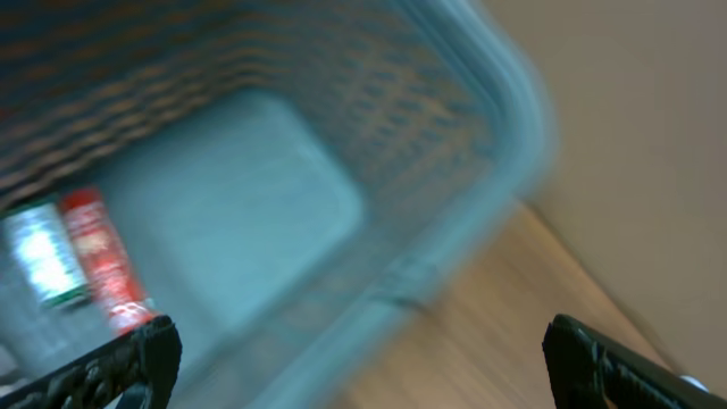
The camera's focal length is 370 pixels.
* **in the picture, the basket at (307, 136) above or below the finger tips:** above
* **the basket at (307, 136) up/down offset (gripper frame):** 0.049 metres down
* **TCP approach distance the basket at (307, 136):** 0.365 metres
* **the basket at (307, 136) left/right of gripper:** left
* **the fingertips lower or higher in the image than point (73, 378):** higher
